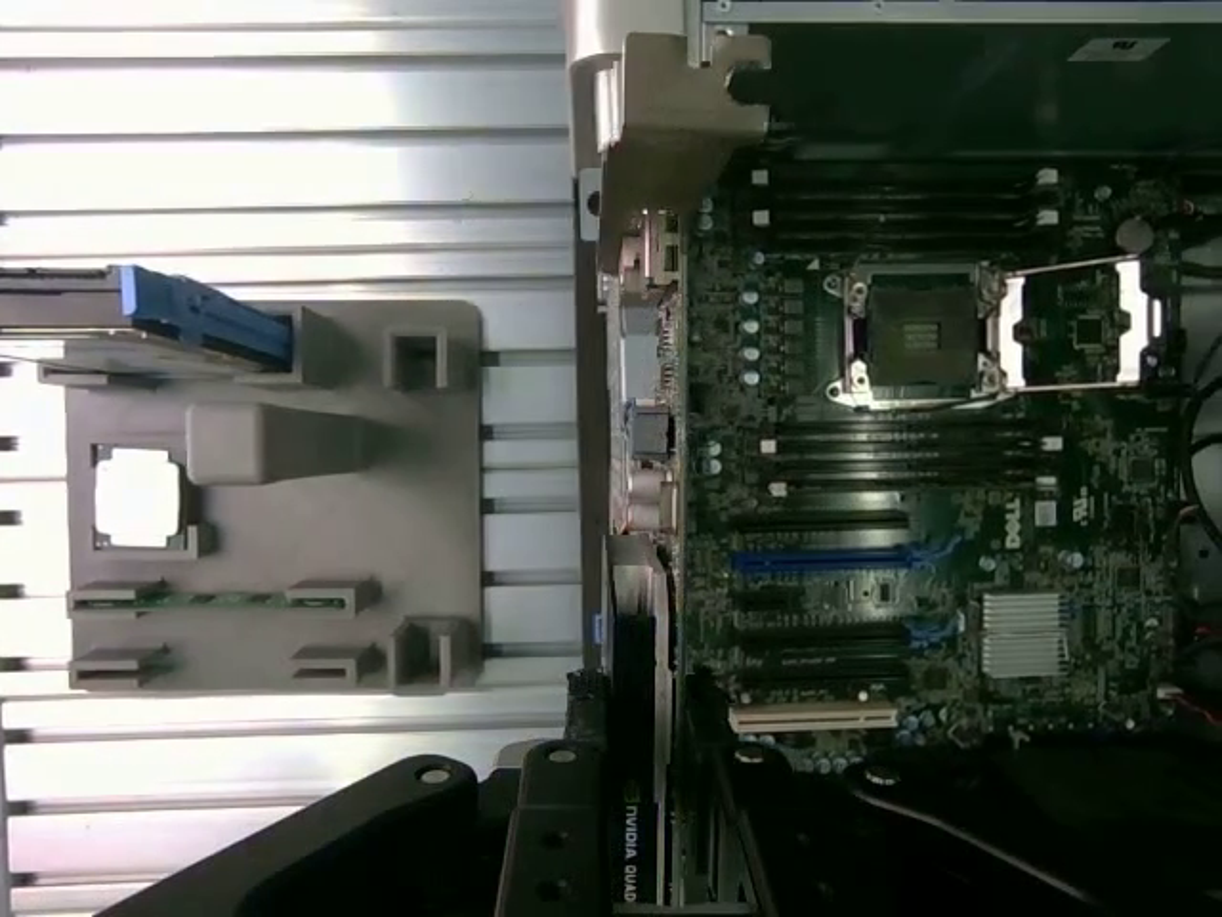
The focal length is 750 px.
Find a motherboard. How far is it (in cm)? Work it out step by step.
Location: (923, 354)
Opposite edges: (911, 744), (936, 167)
Apparent size = √((936 - 911)² + (744 - 167)²) = 578 px
True size ≈ 30.2 cm
Depth = focal length · true size / apparent size = 750 · 30.2 / 578 = 39.2 cm
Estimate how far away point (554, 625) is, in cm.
41.2
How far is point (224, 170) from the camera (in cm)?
40.2
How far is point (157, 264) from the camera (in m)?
0.403
